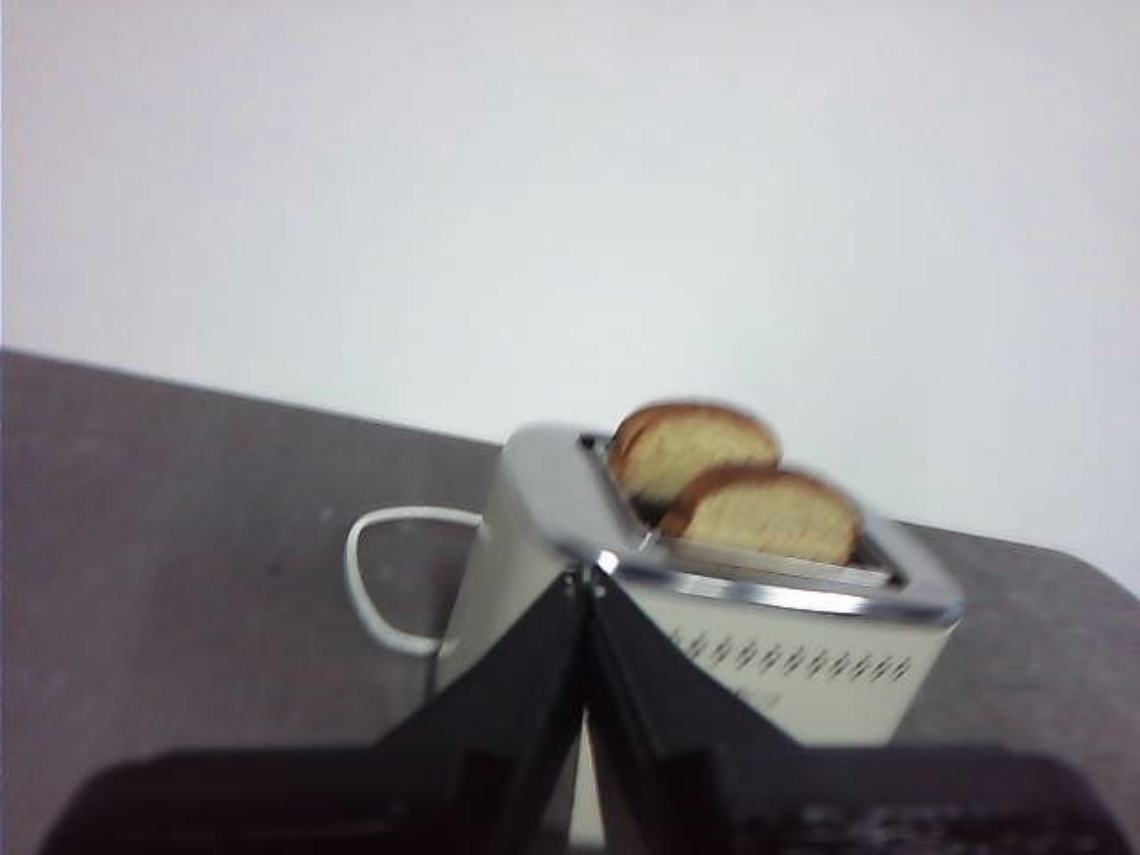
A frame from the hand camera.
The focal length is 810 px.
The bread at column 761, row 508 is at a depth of 15.7 inches.
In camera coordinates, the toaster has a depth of 15.7 inches.
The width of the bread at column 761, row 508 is 1.6 inches.
